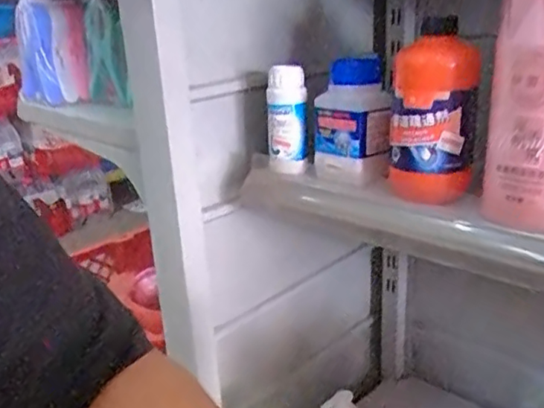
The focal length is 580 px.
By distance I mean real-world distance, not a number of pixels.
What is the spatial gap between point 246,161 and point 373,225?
172mm

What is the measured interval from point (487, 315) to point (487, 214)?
405 millimetres

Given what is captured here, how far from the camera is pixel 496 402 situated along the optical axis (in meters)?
0.869

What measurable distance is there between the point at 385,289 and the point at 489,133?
492mm

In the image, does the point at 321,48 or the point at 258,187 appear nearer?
the point at 258,187

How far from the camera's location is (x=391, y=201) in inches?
20.33

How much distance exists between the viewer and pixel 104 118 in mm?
684

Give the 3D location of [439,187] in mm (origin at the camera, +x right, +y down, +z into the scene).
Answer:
(140, -13, 485)

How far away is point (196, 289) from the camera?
2.006 feet

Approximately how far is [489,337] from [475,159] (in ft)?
1.511

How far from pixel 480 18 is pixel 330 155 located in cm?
17.9

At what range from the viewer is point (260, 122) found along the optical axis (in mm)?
616

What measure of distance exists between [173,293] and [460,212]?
12.01 inches

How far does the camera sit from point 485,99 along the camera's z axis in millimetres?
436

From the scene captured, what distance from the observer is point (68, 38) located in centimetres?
74.3

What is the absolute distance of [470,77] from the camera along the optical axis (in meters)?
0.448

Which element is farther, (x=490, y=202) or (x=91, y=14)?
(x=91, y=14)

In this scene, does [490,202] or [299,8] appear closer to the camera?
[490,202]

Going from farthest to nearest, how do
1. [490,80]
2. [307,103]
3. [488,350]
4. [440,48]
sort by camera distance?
[488,350] → [307,103] → [440,48] → [490,80]

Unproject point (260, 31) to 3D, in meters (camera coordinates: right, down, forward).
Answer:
(-0.012, -0.181, 0.609)

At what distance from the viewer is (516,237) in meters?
0.441

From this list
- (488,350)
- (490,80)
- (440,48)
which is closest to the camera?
(490,80)

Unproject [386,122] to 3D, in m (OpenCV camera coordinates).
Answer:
(0.101, -0.072, 0.512)
